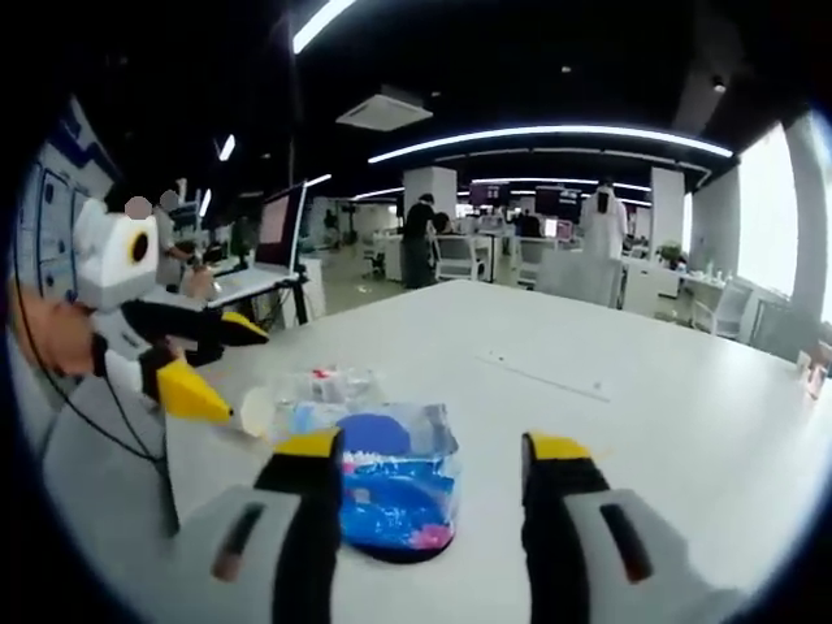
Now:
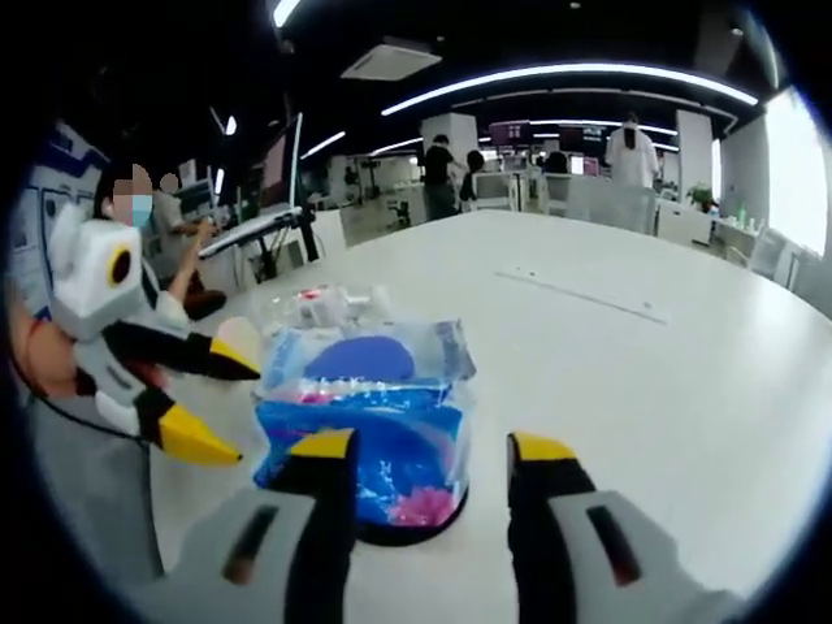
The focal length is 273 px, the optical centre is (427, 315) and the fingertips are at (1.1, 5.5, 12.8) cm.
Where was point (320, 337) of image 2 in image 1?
[330, 411]
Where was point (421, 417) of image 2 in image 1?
[426, 482]
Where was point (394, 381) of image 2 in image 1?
[396, 452]
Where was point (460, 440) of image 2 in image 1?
[452, 495]
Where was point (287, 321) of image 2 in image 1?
[300, 394]
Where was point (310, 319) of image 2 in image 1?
[320, 394]
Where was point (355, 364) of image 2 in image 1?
[362, 437]
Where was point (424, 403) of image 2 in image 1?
[423, 471]
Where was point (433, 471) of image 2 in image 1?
[434, 514]
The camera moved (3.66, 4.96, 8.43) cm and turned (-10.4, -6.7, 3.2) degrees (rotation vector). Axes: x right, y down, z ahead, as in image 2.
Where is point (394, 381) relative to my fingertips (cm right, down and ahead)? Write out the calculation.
In image 1: (396, 452)
Lens distortion: small
Without the rotation = (396, 452) rotated by (10.4, 6.7, -3.2) degrees = (435, 395)
Disparity in x = 435 - 394 = 41 px
Pixels from centre = 435 - 427 = 8 px
Depth = (focal length · move right - pixels from centre · move ahead) / disparity = (273 · 3.66 - 8 · 8.43) / 41 = (999.18 - 67.44) / 41 = 931.74 / 41 = 22.7 cm
Right of the camera = (x - centre x) · depth / focal length = (394 - 427) · 22.7 / 273 = -2.7 cm
Down from the camera = (y - centre y) · depth / focal length = (381 - 315) · 22.7 / 273 = 5.5 cm
Offset = (right, down, depth) - fingertips = (-2.7, 5.5, 22.7) - (1.1, 5.5, 12.8) = (-3.8, 0.0, 9.9) cm
Is that point where the fingertips would close? no
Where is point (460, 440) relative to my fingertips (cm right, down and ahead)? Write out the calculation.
In image 1: (452, 495)
Lens distortion: too large to triangulate
Depth by eye ≈ 13.5 cm
Right of the camera ≈ 1.8 cm
Down from the camera ≈ 6.7 cm
Offset = (right, down, depth) - fingertips = (1.8, 6.7, 13.5) - (1.1, 5.5, 12.8) = (0.7, 1.2, 0.7) cm
Is that point where the fingertips would close? maybe
